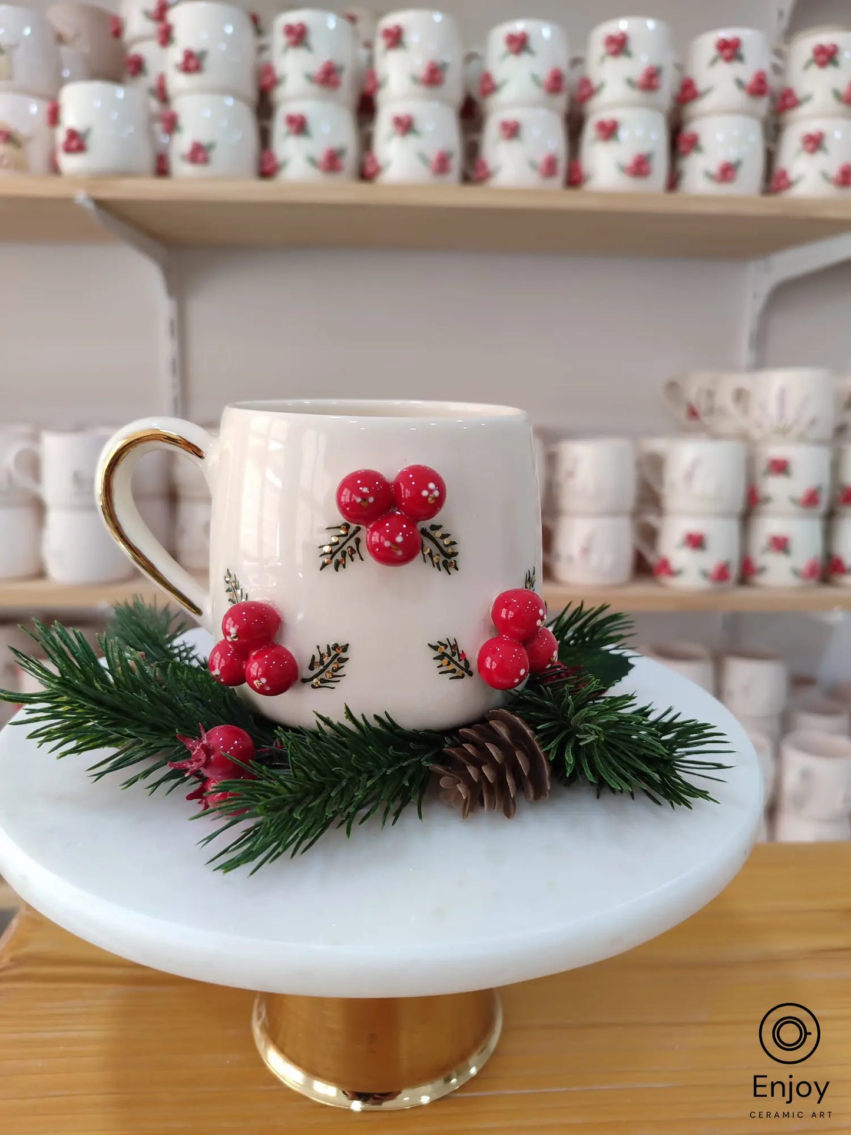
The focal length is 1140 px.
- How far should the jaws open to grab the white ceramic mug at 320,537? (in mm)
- Best guess: 89mm.
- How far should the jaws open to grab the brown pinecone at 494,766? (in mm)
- Best guess: 28mm.
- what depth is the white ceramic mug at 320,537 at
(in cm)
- 29.8cm or so.
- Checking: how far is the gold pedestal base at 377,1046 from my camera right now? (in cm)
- The gold pedestal base at 377,1046 sits about 30.8cm away.
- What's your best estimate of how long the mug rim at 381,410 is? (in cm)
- 9.4cm or so.
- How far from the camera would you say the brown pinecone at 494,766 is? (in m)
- Estimated at 0.289m.
